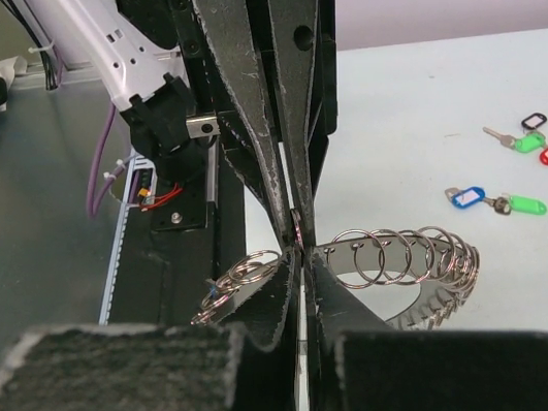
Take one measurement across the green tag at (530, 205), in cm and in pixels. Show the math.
Physical size ≈ 4.8 cm
Opposite edges: (509, 202), (547, 208)
Size in pixels = sqrt((547 - 509)^2 + (208 - 202)^2) = 38 px
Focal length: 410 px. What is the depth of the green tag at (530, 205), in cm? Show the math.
Distance from the camera = focal length * physical size / size in pixels = 410 * 4.8 / 38 = 51.8 cm
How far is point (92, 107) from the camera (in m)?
0.687
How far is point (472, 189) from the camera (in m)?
0.533
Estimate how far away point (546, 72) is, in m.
0.673
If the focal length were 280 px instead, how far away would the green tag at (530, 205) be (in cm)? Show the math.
Distance from the camera = focal length * physical size / size in pixels = 280 * 4.8 / 38 = 35.4 cm
